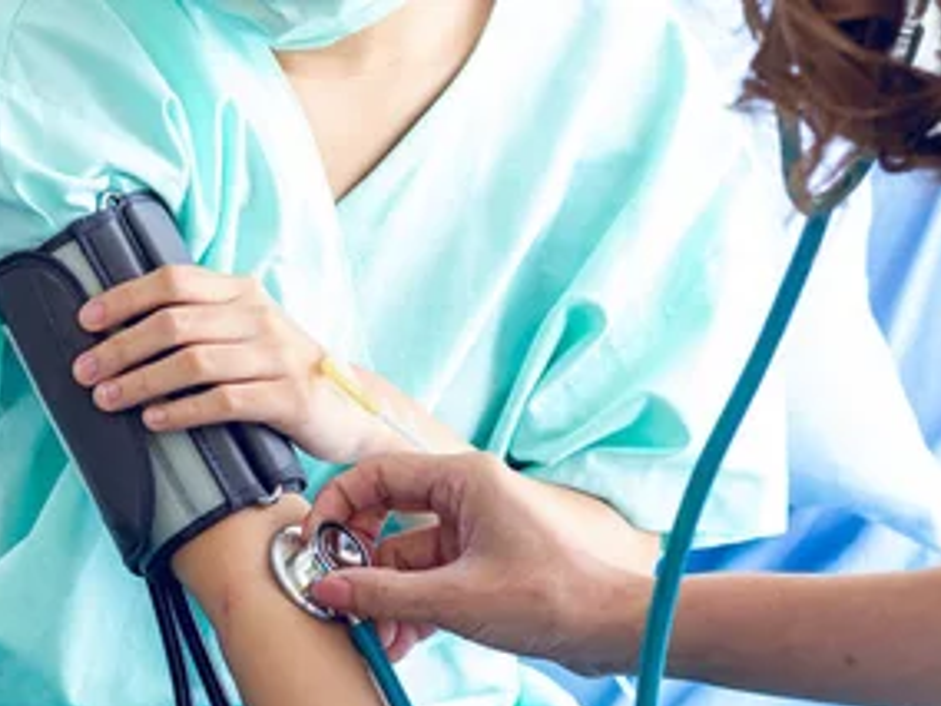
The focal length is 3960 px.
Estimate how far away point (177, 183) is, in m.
1.752
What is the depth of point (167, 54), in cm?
178.0
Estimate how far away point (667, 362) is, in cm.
182.4
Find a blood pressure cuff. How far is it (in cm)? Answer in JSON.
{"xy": [120, 445], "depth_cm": 168.8}
